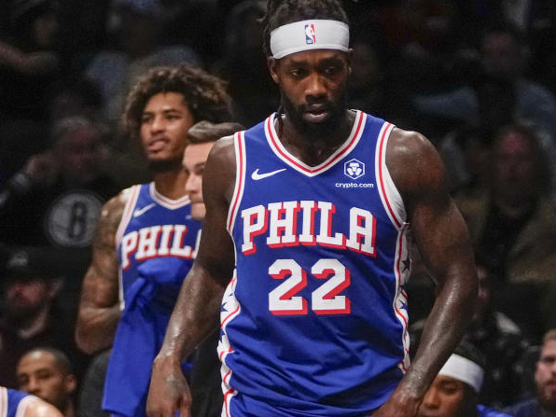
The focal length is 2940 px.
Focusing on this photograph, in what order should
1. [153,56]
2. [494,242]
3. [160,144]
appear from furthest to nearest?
[153,56] → [494,242] → [160,144]

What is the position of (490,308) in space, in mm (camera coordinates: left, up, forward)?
(-1074, -505, 14867)

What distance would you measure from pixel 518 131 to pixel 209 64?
4.07 m

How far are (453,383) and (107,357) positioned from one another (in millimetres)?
3435

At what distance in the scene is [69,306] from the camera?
16.8 metres

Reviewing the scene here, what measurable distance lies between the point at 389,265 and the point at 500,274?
29.6 feet

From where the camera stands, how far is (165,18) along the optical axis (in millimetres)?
21278

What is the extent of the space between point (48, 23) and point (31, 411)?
10625 mm

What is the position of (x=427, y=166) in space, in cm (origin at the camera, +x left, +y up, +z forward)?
(-38, 11, 755)

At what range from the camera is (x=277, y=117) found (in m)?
7.87

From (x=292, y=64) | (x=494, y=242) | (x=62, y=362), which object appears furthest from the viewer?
(x=494, y=242)

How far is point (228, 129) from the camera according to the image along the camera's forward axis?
33.4 ft

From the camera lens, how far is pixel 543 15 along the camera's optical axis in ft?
68.7

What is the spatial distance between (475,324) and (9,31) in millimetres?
8353

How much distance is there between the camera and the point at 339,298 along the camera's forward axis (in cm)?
750

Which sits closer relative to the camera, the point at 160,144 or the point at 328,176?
the point at 328,176

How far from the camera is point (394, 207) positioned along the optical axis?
757cm

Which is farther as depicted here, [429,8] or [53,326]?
[429,8]

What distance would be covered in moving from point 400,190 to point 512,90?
11.8 meters

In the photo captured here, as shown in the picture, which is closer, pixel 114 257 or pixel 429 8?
pixel 114 257

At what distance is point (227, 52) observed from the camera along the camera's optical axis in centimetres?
2051

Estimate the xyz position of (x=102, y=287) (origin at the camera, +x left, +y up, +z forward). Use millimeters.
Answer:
(696, -314, 11620)

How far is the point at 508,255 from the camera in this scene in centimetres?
1675
